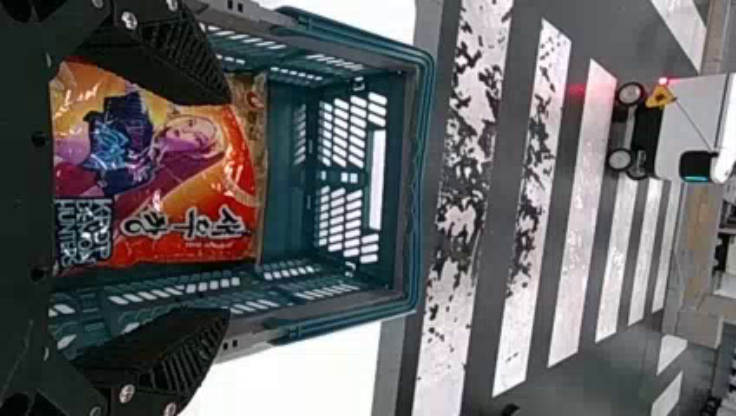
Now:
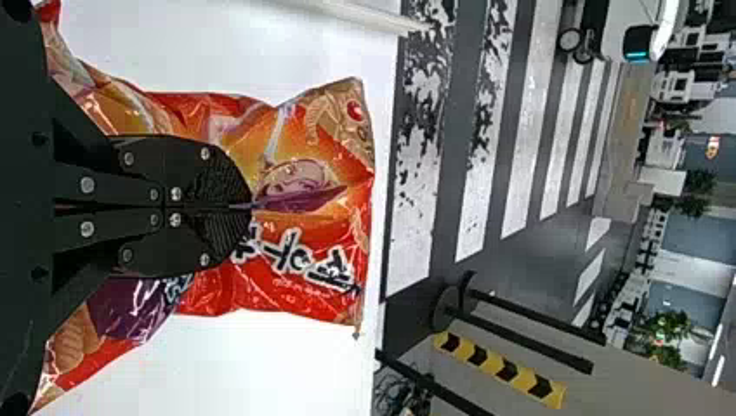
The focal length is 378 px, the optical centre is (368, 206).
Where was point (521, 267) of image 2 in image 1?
[574, 397]
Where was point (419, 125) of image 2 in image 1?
[452, 258]
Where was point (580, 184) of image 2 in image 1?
[644, 299]
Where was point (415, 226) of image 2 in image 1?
[446, 361]
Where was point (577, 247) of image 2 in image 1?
[645, 370]
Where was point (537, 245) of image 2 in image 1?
[594, 370]
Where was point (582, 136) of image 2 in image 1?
[643, 247]
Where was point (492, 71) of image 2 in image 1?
[533, 197]
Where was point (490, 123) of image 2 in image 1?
[532, 248]
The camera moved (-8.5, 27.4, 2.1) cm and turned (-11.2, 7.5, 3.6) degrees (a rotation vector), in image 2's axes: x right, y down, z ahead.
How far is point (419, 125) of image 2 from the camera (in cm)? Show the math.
In image 1: (452, 258)
Lens distortion: small
Corrected for the turn = (452, 258) rotated by (11.2, -7.5, -3.6) degrees = (401, 180)
Parallax in y = 180 - 125 = 55 px
Pixels from centre = 180 - 206 = -26 px
Depth = (focal length * move down - pixels from centre * move ahead) / parallax = (378 * 27.4 - (-26) * 2.1) / 55 = (10357.2 - (-54.6)) / 55 = 10411.8 / 55 = 189.3 cm
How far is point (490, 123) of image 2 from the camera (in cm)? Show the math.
In image 1: (532, 248)
Lens distortion: small
Corrected for the turn = (532, 248) rotated by (11.2, -7.5, -3.6) degrees = (476, 165)
Parallax in y = 165 - 123 = 42 px
Pixels from centre = 165 - 206 = -41 px
Depth = (focal length * move down - pixels from centre * move ahead) / parallax = (378 * 27.4 - (-41) * 2.1) / 42 = (10357.2 - (-86.1)) / 42 = 10443.3 / 42 = 248.6 cm
